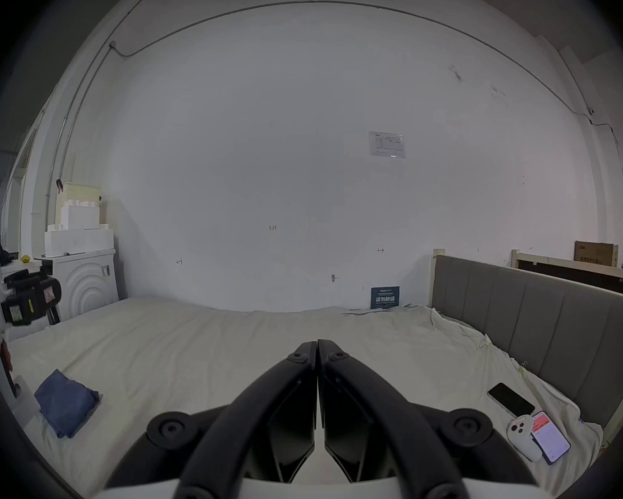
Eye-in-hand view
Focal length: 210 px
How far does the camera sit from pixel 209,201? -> 115.3 centimeters
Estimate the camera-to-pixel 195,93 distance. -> 109.0 centimeters
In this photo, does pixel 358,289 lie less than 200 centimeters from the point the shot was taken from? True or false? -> True
